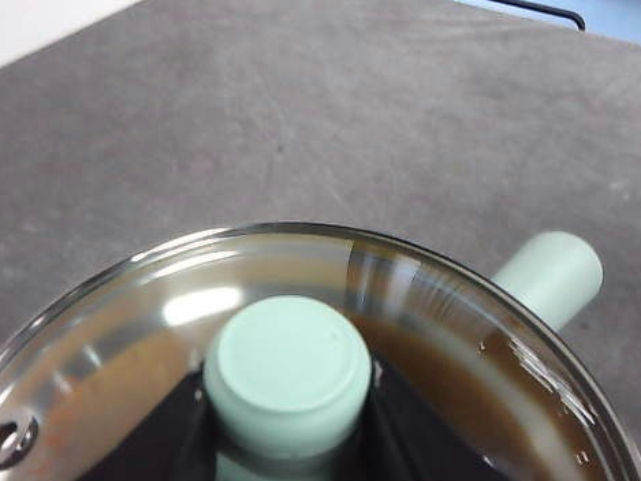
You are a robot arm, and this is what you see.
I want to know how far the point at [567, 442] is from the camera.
14.7 centimeters
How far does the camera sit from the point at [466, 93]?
58.6 centimeters
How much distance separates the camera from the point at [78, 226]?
42.0 centimeters
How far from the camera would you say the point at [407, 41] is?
66.3 centimeters
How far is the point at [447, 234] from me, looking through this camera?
43.5 centimeters
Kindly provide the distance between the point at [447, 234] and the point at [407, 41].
30.8 centimeters
